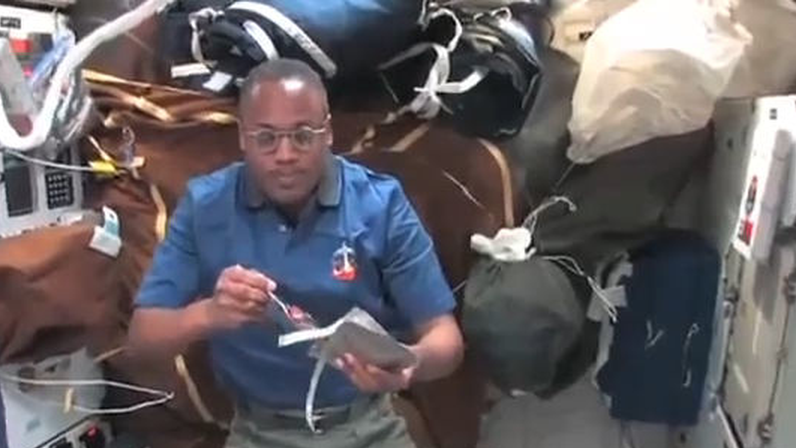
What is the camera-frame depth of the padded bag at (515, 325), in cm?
223.4
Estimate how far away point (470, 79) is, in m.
2.285
